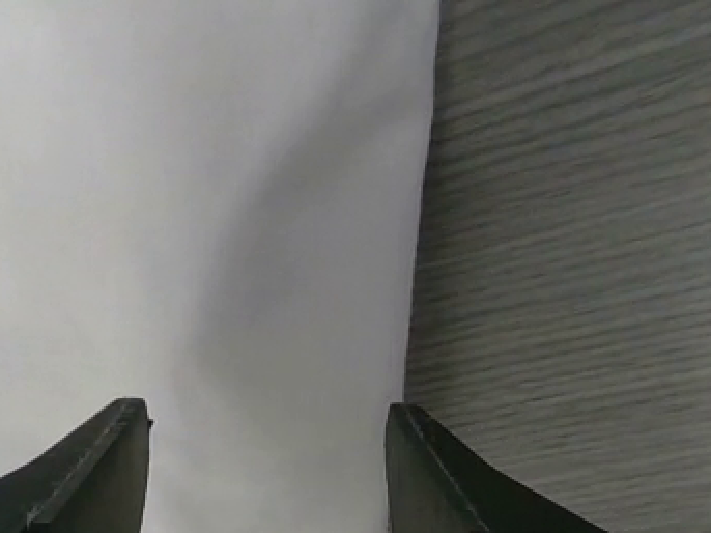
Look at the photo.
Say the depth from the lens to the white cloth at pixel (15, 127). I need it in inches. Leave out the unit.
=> 6.9
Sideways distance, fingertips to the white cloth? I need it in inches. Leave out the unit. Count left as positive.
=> 2.1
